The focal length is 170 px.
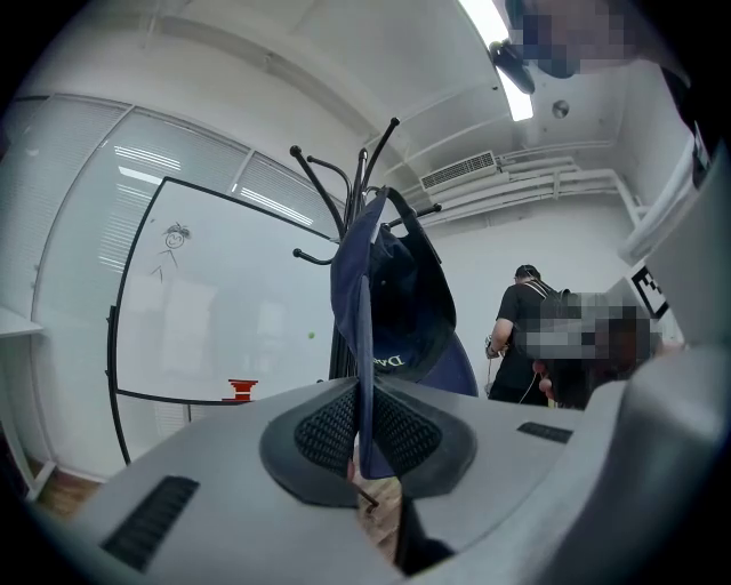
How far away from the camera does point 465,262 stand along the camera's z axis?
2.252 m

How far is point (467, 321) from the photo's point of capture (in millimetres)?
2053

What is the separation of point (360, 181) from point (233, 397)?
920 mm

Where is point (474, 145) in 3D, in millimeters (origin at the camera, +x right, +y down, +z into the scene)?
(1434, -1932, 1629)

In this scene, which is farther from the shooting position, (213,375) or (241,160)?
(241,160)

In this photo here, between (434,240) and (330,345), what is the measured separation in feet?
8.049

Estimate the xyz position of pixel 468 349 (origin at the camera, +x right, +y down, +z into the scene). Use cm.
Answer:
(131.8, 73.1, 194.9)

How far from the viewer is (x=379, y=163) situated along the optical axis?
2.163 m

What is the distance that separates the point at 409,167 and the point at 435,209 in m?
2.552

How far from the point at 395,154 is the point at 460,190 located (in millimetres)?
1014

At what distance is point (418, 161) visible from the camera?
209.9 cm

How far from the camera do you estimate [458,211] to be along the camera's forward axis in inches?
82.00

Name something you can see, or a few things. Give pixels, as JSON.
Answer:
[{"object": "brim", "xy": [361, 342]}]

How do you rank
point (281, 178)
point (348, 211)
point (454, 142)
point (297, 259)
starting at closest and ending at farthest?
point (348, 211) < point (297, 259) < point (281, 178) < point (454, 142)

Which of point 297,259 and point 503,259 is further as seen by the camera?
point 503,259

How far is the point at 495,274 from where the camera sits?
1.949m

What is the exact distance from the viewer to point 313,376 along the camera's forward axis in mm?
818

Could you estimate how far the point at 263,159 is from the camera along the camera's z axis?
1069mm
